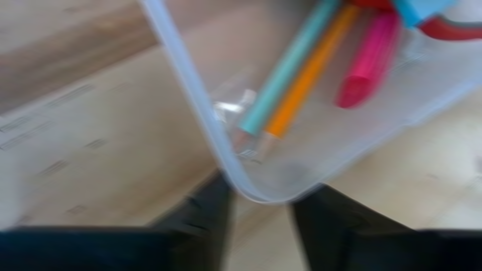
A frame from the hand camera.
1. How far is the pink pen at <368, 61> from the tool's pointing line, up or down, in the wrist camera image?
Up 50 mm
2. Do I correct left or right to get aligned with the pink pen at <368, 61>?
Right
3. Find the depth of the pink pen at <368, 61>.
~110 mm
